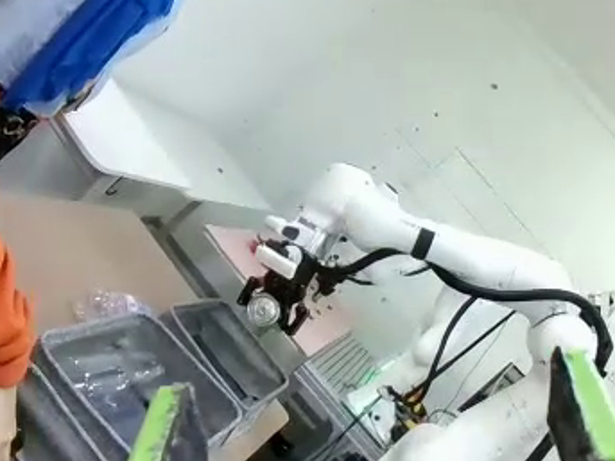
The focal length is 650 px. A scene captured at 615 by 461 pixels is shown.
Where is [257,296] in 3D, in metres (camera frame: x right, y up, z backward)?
(-0.091, -0.119, -1.163)

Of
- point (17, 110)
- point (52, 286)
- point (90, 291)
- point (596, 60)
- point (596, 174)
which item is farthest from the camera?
point (596, 174)

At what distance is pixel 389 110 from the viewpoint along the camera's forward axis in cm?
390.4

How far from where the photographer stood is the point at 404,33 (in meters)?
3.867

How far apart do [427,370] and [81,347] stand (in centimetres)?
165.9

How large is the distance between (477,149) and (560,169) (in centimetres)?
51.4

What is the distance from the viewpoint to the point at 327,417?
2264mm

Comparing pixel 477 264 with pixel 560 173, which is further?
pixel 560 173

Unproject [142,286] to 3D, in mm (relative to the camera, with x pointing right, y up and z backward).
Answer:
(-321, -109, -1239)

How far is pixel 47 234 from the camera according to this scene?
1.053 meters

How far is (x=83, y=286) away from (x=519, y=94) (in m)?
3.253

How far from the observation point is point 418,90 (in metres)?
3.854

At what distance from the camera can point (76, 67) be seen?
53.40 inches

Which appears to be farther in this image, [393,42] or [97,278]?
[393,42]

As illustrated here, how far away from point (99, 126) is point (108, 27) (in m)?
0.452

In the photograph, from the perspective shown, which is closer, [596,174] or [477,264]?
[477,264]

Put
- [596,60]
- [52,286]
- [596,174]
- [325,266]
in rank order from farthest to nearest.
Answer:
[596,174] → [596,60] → [325,266] → [52,286]

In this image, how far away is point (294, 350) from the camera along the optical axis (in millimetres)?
2292

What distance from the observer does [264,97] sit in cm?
398.5

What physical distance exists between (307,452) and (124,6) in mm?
1658

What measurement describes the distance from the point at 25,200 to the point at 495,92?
3.217m

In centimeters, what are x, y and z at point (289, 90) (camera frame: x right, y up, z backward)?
(-11.8, 88.3, -405.9)

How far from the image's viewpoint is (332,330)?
2849 mm
